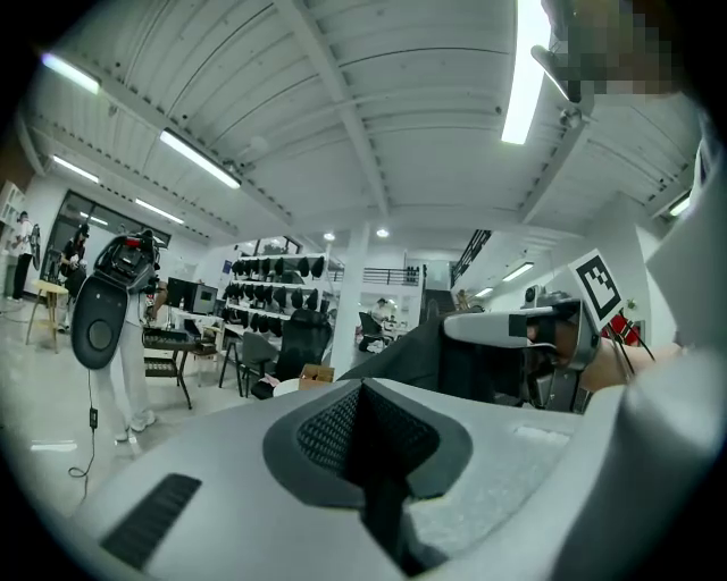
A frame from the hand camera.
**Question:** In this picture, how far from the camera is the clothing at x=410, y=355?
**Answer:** It's 16.7 cm away.

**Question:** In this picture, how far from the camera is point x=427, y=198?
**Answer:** It's 219.9 cm away.

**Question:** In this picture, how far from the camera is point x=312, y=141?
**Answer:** It's 148.3 cm away.

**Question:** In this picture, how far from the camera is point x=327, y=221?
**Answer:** It's 286.5 cm away.

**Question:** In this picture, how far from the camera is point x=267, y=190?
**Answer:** It's 234.8 cm away.

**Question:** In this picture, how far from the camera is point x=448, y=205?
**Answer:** It's 224.7 cm away.

